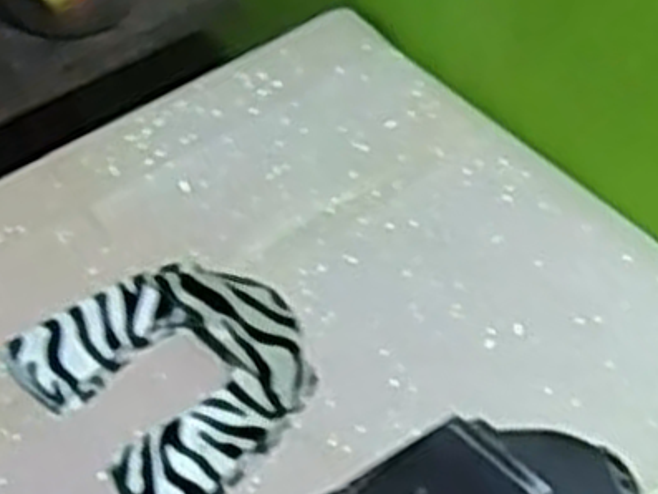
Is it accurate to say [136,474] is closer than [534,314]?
Yes

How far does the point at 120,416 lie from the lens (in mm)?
729

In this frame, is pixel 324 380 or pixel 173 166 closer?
pixel 324 380

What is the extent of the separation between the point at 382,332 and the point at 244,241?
0.382 ft

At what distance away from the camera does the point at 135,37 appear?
3.238 feet

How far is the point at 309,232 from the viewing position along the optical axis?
845 millimetres

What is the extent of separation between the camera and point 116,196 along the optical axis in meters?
0.837

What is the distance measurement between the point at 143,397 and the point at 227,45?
372 millimetres

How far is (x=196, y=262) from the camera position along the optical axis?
30.97 inches

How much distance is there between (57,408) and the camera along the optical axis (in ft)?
2.417

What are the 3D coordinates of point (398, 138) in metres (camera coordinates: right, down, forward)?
(0.050, -0.078, 0.908)

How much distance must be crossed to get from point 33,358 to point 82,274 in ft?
0.201

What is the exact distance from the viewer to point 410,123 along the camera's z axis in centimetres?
92.1

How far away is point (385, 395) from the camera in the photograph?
755 mm

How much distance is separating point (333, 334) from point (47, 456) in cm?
18.6

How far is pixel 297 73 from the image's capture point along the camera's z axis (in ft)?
3.090

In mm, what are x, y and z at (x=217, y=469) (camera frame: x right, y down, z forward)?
(-61, 121, 700)

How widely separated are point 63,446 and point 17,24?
14.52 inches

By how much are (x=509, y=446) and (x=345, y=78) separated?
370 millimetres

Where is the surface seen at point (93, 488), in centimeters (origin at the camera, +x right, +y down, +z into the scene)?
(-12.8, 13.0, 69.6)
